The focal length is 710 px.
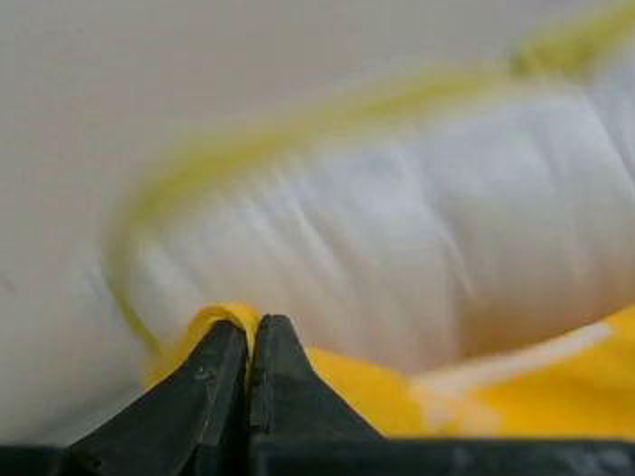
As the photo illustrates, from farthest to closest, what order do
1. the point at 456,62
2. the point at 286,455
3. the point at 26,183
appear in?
1. the point at 456,62
2. the point at 26,183
3. the point at 286,455

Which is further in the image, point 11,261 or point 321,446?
point 11,261

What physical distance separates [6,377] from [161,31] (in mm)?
367

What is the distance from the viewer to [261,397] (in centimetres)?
9.5

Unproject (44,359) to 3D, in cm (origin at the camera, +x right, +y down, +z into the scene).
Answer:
(-27.2, 12.1, 68.7)

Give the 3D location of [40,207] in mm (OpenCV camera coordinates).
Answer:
(-236, -26, 590)

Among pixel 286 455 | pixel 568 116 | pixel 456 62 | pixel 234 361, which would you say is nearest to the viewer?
pixel 286 455

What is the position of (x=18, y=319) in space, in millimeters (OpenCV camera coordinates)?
(-278, 76, 641)

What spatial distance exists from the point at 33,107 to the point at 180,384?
1.628ft

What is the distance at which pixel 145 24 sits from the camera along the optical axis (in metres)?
0.55

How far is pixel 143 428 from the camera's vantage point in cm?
8.4

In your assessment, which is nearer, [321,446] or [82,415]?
[321,446]

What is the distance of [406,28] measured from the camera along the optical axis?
2.347 ft

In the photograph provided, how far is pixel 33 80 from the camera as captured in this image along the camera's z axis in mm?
526

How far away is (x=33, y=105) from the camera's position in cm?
53.6

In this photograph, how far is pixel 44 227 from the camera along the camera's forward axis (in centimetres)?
60.3

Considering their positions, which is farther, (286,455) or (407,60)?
(407,60)

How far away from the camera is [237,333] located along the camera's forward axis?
5.00 inches

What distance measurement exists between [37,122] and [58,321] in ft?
0.71

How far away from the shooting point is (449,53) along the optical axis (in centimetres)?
77.2

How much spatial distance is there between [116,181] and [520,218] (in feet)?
1.52

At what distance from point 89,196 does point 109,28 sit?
0.15m

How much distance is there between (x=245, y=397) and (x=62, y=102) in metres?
0.50
